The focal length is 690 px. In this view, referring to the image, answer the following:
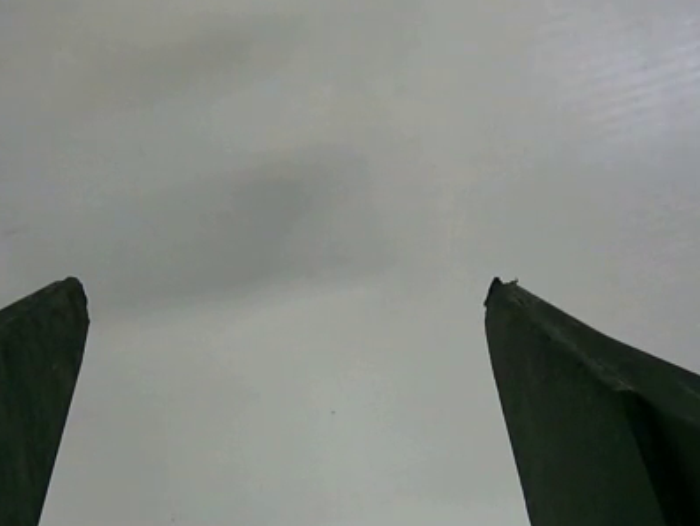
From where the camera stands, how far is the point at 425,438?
0.30 meters

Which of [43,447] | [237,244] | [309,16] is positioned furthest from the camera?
[237,244]

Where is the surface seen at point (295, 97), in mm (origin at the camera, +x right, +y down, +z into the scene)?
(-17, -52, 213)

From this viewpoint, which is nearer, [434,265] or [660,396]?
[660,396]

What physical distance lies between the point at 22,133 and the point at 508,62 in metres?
0.16

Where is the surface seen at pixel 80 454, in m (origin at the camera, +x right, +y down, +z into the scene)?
(-0.119, 0.084, 0.305)

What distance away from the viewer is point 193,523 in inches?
13.08

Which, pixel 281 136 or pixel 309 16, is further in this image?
pixel 281 136

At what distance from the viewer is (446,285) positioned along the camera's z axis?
25.4 cm

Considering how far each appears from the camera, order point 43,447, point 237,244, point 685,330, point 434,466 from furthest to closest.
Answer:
point 434,466, point 685,330, point 237,244, point 43,447

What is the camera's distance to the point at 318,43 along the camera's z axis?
203mm

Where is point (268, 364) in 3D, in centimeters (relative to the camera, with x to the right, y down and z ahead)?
(-3.2, 4.0, 27.5)

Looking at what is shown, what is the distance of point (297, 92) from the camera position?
0.695ft

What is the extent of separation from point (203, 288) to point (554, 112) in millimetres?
136

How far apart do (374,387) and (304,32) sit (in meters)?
0.14

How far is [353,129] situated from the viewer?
0.22 metres

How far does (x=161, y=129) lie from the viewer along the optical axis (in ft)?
0.72

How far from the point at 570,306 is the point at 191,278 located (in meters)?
0.14

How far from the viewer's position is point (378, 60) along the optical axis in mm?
206

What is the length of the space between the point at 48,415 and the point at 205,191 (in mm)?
116

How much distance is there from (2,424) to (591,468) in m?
0.09

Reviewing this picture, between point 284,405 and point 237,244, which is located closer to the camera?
point 237,244

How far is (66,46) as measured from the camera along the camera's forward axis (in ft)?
0.66
